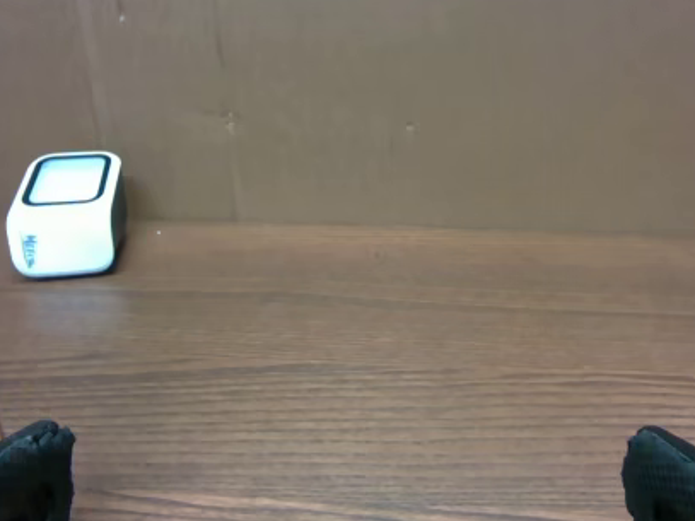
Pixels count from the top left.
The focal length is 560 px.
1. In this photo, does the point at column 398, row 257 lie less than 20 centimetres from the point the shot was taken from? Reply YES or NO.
NO.
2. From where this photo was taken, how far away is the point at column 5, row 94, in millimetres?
I'd say 608 millimetres.
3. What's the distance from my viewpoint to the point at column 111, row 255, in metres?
Its depth is about 0.524 metres.
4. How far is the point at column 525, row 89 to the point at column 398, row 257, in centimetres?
Around 21.5 centimetres, point to point.
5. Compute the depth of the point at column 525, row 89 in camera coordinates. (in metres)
0.558 metres.
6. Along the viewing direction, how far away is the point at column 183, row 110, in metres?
About 0.597 metres from the camera.
